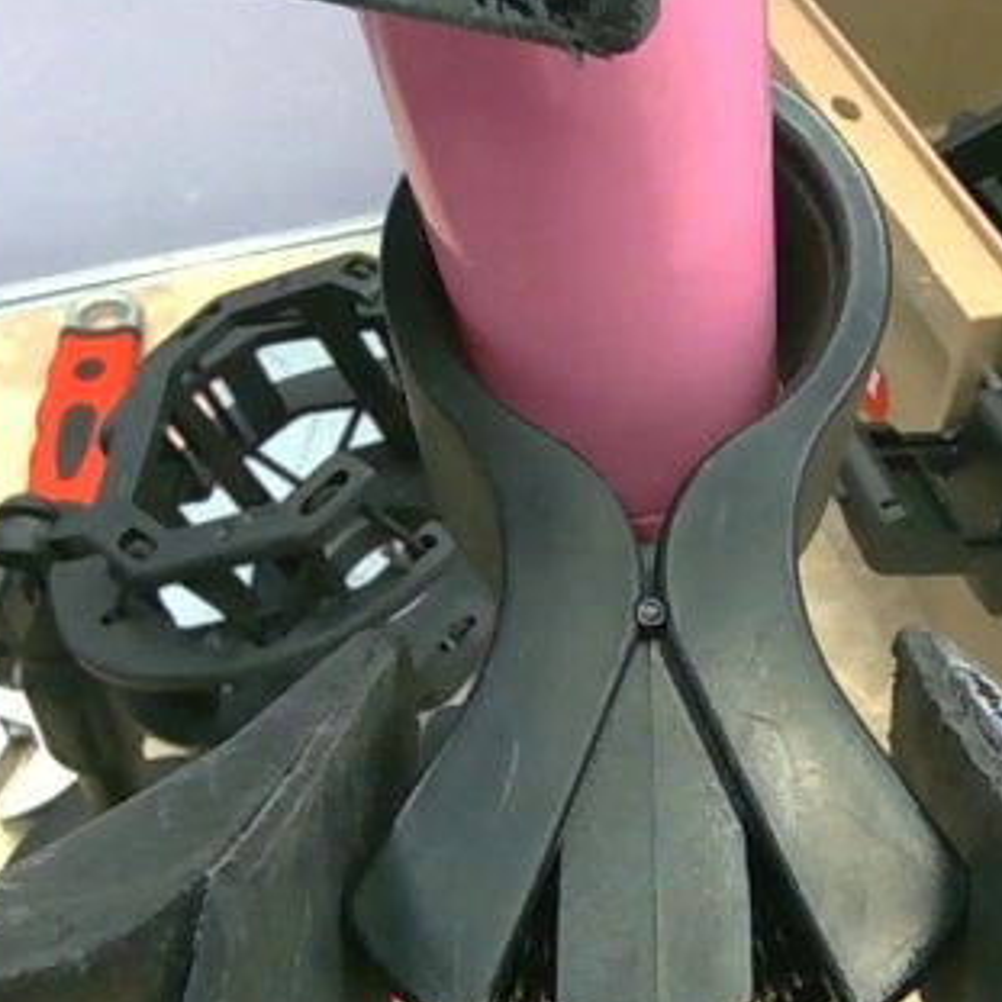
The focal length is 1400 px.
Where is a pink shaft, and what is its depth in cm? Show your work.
Pixel: (604, 188)
Edges: (398, 128), (768, 114)
Size in pixels = sqrt((768 - 398)**2 + (128 - 114)**2) = 370 px
Physical size ~ 3.1 cm
Distance = focal length * physical size / size in pixels = 1400 * 3.1 / 370 = 11.7 cm
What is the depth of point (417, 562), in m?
0.255
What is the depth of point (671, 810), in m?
0.112
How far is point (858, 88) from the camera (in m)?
0.455
